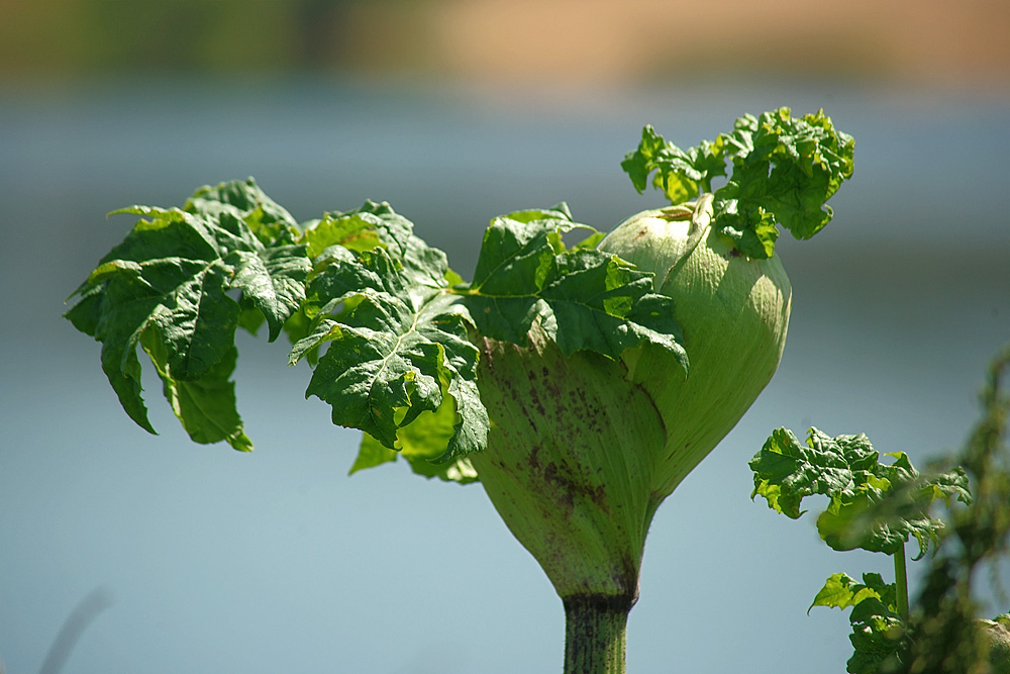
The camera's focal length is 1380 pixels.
> Work out how long the small leaf sprig at (756,176) is.
(1) 81 mm
(2) 140 mm
(3) 242 mm
1
> In the real world, how wide is the green flower bud at (628,406)?
(1) 63 mm
(2) 88 mm
(3) 124 mm
(4) 173 mm
2
> The leaf cluster at (349,315) length?
(1) 205 mm
(2) 51 mm
(3) 102 mm
(4) 412 mm
1
> How much distance lies between the green flower bud at (628,406) and the small leaf sprig at (756,176), point to point?
(1) 203 mm
(2) 95 mm
2
